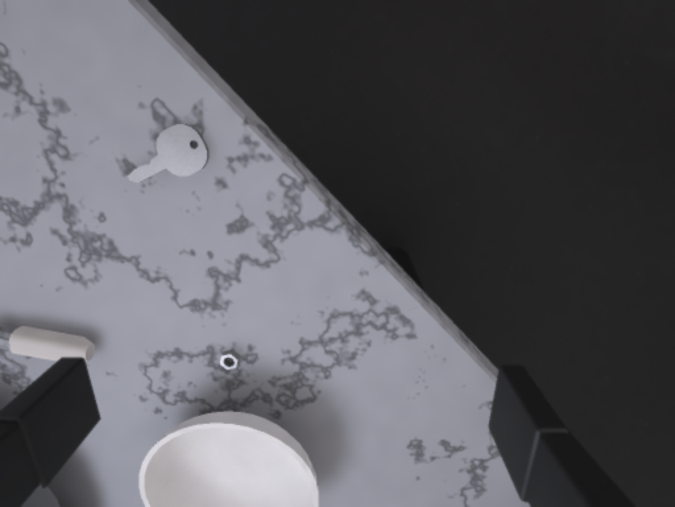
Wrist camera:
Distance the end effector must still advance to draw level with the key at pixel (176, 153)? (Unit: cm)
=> About 10.7 cm
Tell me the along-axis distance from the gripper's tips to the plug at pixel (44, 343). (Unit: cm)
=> About 9.6 cm
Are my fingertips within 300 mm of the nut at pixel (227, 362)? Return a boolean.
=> True
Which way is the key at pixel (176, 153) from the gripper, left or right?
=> Left
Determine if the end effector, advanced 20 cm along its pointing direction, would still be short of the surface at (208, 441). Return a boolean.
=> False
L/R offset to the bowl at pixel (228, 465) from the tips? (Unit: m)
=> 0.061 m left
